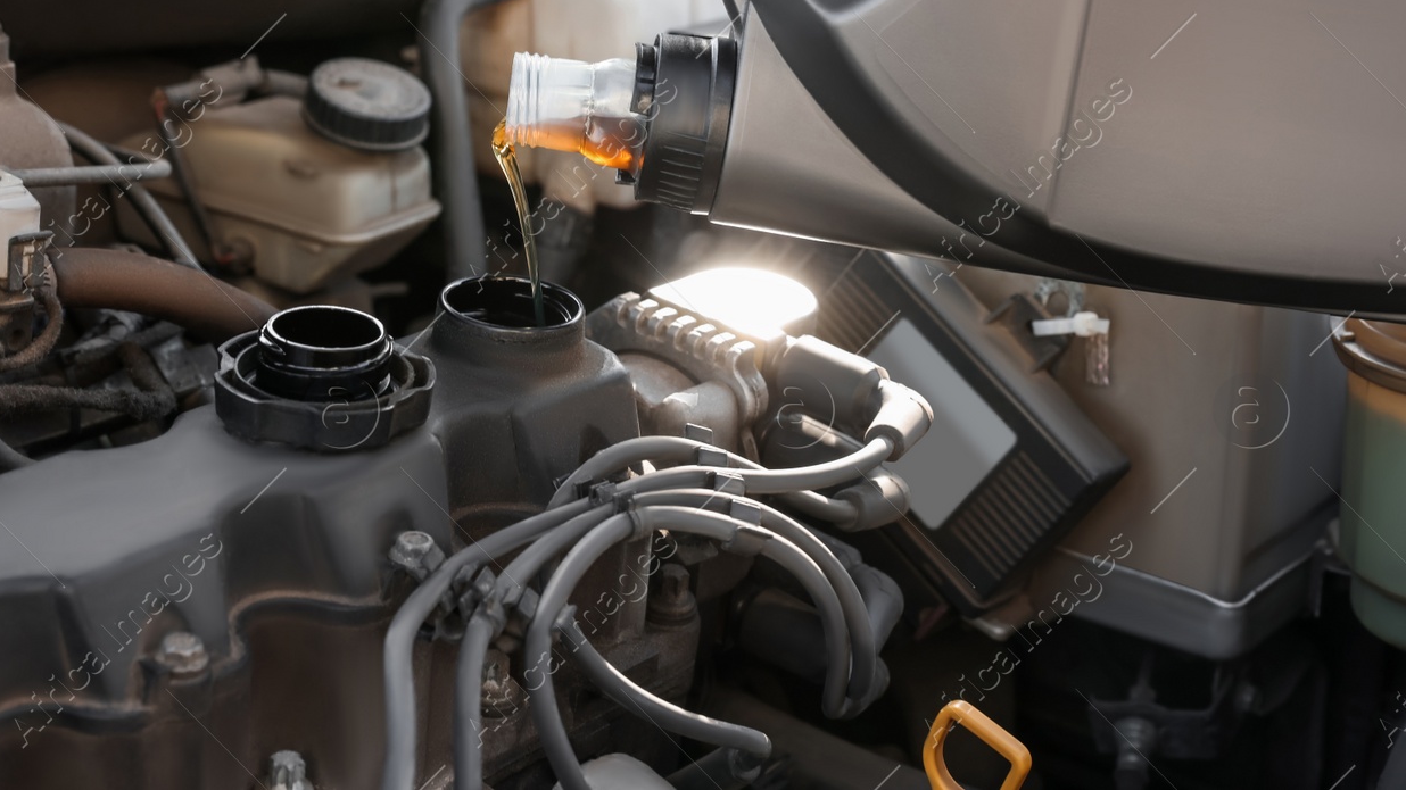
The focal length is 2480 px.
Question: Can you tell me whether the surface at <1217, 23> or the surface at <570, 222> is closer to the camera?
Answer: the surface at <1217, 23>

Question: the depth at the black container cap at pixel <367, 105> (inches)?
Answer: approximately 53.7 inches

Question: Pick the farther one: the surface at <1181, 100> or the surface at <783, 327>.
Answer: the surface at <783, 327>

